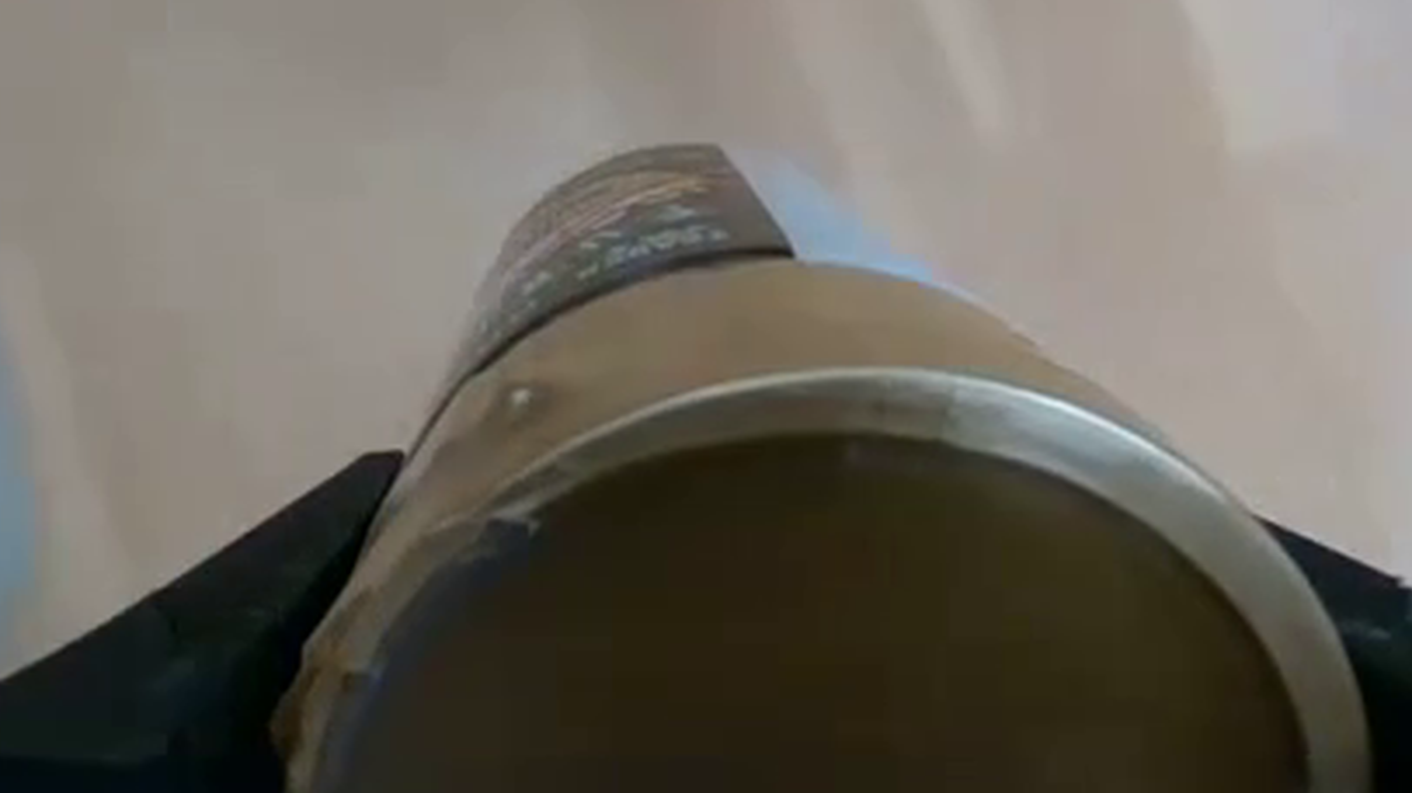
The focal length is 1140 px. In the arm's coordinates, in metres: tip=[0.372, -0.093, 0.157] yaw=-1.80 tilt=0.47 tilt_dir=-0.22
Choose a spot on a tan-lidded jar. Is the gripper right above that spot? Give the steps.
Tan-lidded jar: at (815, 655)
Going straight down, the gripper lands at: (721, 514)
Error right in the picture: about 0.001 m
Error up in the picture: about -0.005 m
Picture right, in the arm's axes = (cos(yaw), sin(yaw)) = (cos(-1.80), sin(-1.80)) = (-0.227, -0.974)
Picture up, in the arm's axes = (-sin(yaw), cos(yaw)) = (0.974, -0.227)
Move = error right * picture right + error up * picture up = 0.001 * (-0.227, -0.974) + (-0.005) * (0.974, -0.227) = (-0.005, 0.000) m
Target = tip + move = (0.372, -0.093) + (-0.005, 0.000) = (0.367, -0.093) m
Length of the move = sqrt((-0.005)^2 + 0.000^2) = 0.005 m
Lined up (within 0.02 m)? 0.005 < 0.02, so yes
